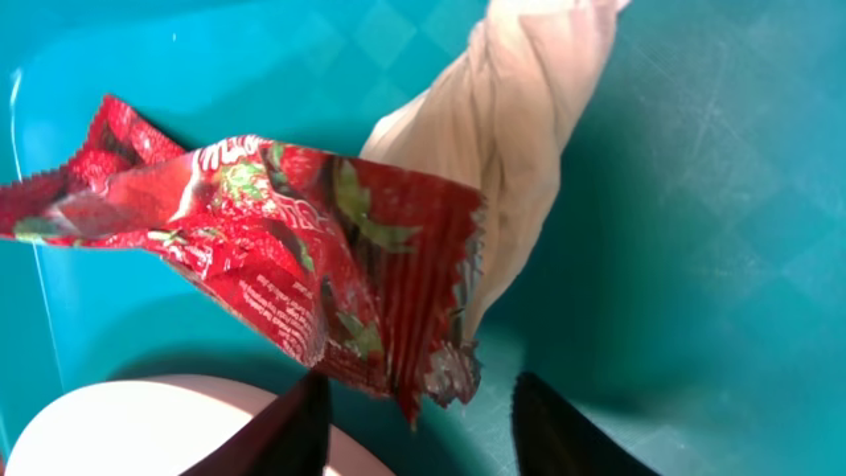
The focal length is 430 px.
<question>Give the end-effector-frame move to the teal tray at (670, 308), all three parts. Answer in cm. Roughly is fine.</question>
<answer>The fingertips need to go 5 centimeters to the right, 2 centimeters up and 1 centimeter forward.</answer>
<question>Give the end-effector-frame move to the white plate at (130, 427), all three parts. Answer in cm. Roughly is fine.</question>
<answer>The fingertips need to go 9 centimeters to the left, 4 centimeters down and 2 centimeters forward.</answer>
